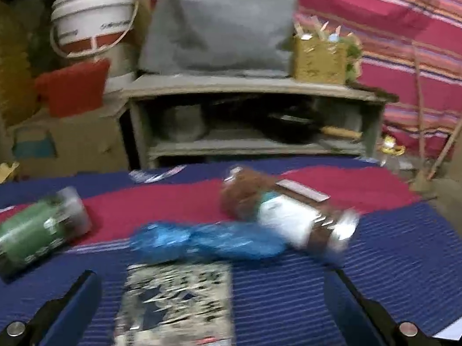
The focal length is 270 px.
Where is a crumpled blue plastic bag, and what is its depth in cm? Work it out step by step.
Pixel: (207, 242)
Opposite edges: (129, 243), (284, 238)
Size in pixels = √((284 - 129)² + (243 - 238)²) = 155 px
Physical size ≈ 13.7 cm
Depth = focal length · physical size / size in pixels = 270 · 13.7 / 155 = 23.9 cm
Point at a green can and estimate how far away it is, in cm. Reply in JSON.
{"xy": [35, 231], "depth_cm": 23.9}
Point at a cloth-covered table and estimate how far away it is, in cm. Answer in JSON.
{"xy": [365, 282], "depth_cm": 22.0}
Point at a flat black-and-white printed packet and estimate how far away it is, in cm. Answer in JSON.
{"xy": [176, 322], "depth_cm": 19.4}
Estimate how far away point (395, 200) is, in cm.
30.7
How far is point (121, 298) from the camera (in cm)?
22.2
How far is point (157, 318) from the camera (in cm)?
19.8
